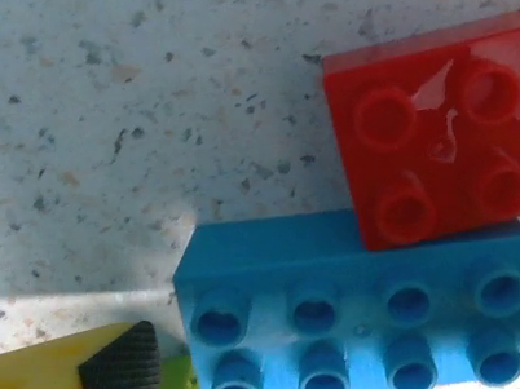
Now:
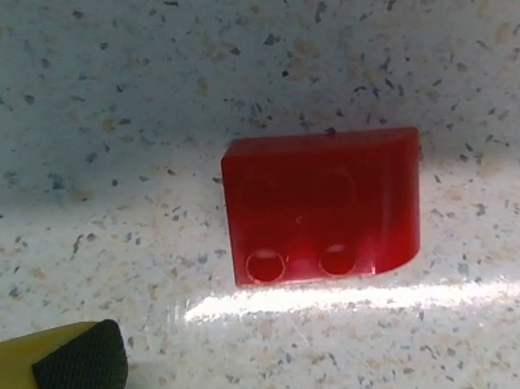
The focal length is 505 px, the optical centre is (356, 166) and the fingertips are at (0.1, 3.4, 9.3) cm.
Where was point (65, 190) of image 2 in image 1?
[102, 66]
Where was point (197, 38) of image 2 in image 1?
out of view
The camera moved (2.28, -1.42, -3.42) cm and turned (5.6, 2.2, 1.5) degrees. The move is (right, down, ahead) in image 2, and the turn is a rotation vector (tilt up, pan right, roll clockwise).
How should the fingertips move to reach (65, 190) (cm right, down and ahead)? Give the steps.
Same point in image 1: (102, 66)
Lens distortion: small
Without the rotation = (102, 66) rotated by (-5.6, -2.2, -1.5) degrees = (79, 122)
Shift in y = 122 − 190 = -68 px
Pixels from centre = 122 − 166 = -44 px
Depth = (focal length × move down − pixels from centre × move ahead) / shift = (505 × (-1.42) − (-44) × (-3.42)) / (-68) = (-717.1 − 150.48) / (-68) = -867.58 / (-68) = 12.8 cm
Right of the camera = (x − centre x) × depth / focal length = (65 − 356) × 12.8 / 505 = -7.4 cm
Down from the camera = (y − centre y) × depth / focal length = (190 − 166) × 12.8 / 505 = 0.6 cm
From the fingertips = (right, down, depth) − fingertips = (-7.4, 0.6, 12.8) − (0.1, 3.4, 9.3) = (-7.5, -2.8, 3.5) cm
Between the fingers? no
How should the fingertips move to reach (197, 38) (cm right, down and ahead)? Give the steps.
Same point in image 1: out of view, so can't triangulate
Depth by eye ≈ 11.9 cm
Right of the camera = (x − centre x) × depth / focal length = (197 − 356) × 11.9 / 505 = -3.7 cm
Down from the camera = (y − centre y) × depth / focal length = (38 − 166) × 11.9 / 505 = -3.0 cm
From the fingertips = (right, down, depth) − fingertips = (-3.7, -3.0, 11.9) − (0.1, 3.4, 9.3) = (-3.8, -6.4, 2.6) cm
Between the fingers? no
